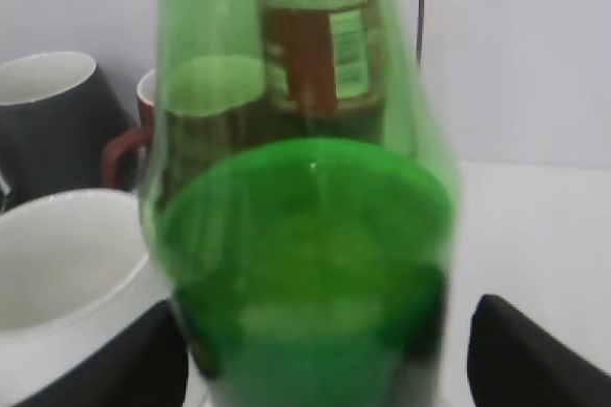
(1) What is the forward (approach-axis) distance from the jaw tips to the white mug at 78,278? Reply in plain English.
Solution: About 11.0 cm along the axis.
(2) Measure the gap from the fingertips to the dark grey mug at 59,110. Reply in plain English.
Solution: 28.8 cm away.
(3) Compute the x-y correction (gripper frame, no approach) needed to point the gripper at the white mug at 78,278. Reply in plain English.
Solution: To line the gripper up with the white mug at 78,278 in its own frame, it should move 11.3 cm to the left and 4.4 cm down.
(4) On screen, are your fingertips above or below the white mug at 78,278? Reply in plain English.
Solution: The fingertips appear below the white mug at 78,278 in the image.
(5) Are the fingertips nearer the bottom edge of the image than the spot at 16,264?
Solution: Yes.
